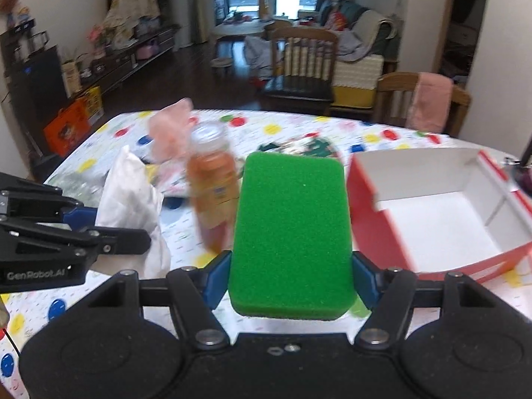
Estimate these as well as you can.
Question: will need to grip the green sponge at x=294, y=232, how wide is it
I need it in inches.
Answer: ~2.4in.

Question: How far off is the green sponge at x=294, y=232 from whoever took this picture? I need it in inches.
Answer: ~5.6in.

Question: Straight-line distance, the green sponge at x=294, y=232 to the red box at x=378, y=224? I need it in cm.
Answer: ~21.1cm.

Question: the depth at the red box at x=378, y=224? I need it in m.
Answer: ~0.326m.

